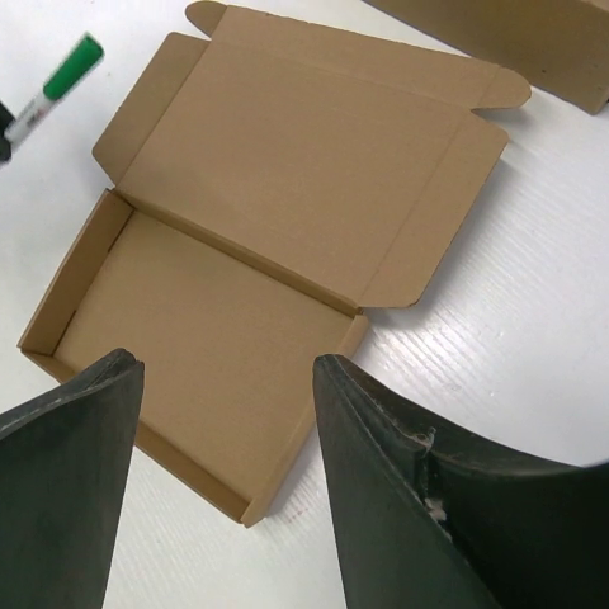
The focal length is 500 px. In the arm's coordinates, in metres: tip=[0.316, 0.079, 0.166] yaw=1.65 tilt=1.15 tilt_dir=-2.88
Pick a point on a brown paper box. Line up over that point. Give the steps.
Brown paper box: at (261, 241)
Where the gripper would land: (329, 393)
Gap right in the picture ≈ -0.031 m
Gap up in the picture ≈ 0.088 m
Picture right, in the arm's axes = (cos(yaw), sin(yaw)) = (cos(1.65), sin(1.65)) = (-0.079, 0.997)
Picture up, in the arm's axes = (-sin(yaw), cos(yaw)) = (-0.997, -0.079)
Move = gap right * picture right + gap up * picture up = -0.031 * (-0.079, 0.997) + 0.088 * (-0.997, -0.079) = (-0.085, -0.038) m
Target = tip + move = (0.316, 0.079) + (-0.085, -0.038) = (0.231, 0.041) m
Distance to move = sqrt((-0.085)^2 + (-0.038)^2) = 0.093 m
Already lined up (within 0.02 m)? 0.093 >= 0.02, so no
